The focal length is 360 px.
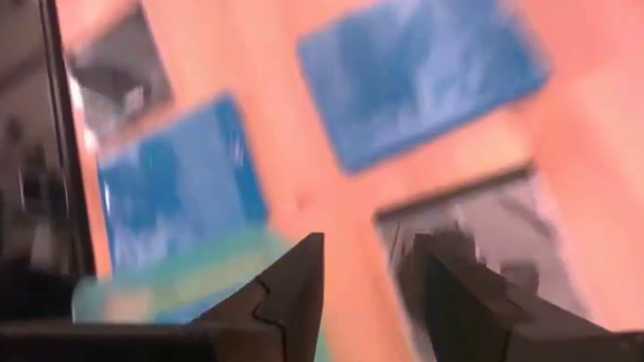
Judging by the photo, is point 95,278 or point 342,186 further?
point 95,278

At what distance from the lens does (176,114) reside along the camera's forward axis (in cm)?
39.3

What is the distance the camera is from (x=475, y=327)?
6.5 centimetres

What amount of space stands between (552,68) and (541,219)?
121mm

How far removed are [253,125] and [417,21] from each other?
18.1 cm

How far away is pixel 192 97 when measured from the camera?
39.2cm

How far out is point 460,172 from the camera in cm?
28.5

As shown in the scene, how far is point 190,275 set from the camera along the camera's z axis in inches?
13.51

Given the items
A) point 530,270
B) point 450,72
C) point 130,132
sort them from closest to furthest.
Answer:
point 530,270 < point 450,72 < point 130,132

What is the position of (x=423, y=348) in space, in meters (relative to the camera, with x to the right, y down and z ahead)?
(0.076, 0.125, 0.264)

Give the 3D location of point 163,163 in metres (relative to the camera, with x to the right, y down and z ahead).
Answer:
(-0.163, -0.018, 0.377)

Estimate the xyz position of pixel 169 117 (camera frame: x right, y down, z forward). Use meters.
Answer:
(-0.165, -0.068, 0.395)

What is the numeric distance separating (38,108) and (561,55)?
0.589 m

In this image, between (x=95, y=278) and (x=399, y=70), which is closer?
(x=399, y=70)

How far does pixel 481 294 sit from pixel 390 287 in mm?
229

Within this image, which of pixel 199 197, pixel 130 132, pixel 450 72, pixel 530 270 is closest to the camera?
pixel 530 270

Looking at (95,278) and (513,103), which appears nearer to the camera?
(513,103)

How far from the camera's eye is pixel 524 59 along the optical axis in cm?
28.4

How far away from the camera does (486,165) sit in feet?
0.915

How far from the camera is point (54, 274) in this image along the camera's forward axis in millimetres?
386

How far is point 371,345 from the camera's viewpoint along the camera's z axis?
0.916ft

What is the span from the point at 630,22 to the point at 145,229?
457mm

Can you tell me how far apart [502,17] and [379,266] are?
232 millimetres
